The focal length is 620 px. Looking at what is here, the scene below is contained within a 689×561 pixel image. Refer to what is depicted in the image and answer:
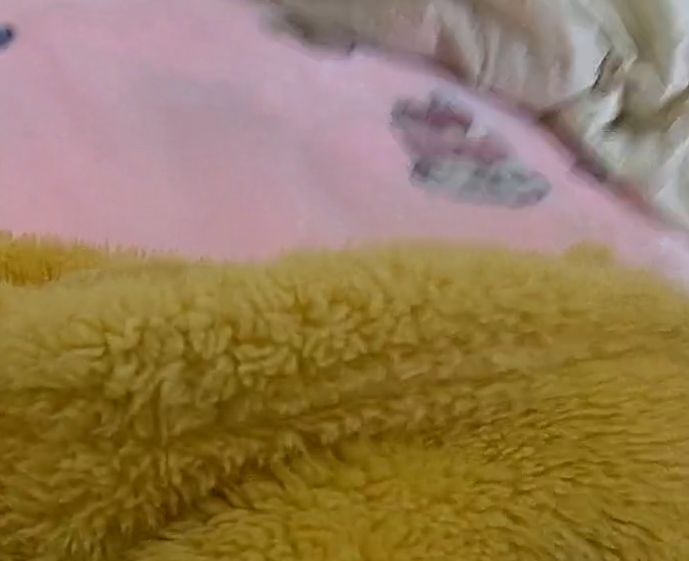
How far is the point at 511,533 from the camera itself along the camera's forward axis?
0.101 metres

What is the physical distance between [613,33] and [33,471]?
0.480m

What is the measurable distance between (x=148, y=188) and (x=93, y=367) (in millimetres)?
188

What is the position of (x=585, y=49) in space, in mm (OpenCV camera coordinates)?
(178, -180, 415)

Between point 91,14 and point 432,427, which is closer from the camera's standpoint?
point 432,427

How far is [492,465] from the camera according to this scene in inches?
4.31

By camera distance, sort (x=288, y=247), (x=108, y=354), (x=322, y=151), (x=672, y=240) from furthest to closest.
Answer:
(x=672, y=240) > (x=322, y=151) > (x=288, y=247) > (x=108, y=354)

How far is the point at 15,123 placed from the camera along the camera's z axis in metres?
0.289

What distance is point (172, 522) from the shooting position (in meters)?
0.101

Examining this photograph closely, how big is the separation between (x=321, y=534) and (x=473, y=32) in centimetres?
42.3

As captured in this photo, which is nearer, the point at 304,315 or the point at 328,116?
the point at 304,315

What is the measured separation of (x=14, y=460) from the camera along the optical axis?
0.100 metres

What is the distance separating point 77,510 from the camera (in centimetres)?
9.7

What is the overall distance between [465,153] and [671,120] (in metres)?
0.181

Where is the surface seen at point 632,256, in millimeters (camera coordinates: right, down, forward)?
(177, -23, 353)

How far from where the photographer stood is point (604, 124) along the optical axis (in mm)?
424

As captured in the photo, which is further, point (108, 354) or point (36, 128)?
point (36, 128)

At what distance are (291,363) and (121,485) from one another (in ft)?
0.123

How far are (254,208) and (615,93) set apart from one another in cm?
31.2

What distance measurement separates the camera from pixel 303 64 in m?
0.404

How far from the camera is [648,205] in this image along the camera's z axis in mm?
410

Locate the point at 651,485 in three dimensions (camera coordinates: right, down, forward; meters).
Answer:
(0.063, 0.038, 0.108)

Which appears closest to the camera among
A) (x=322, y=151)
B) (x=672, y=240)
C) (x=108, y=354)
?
(x=108, y=354)
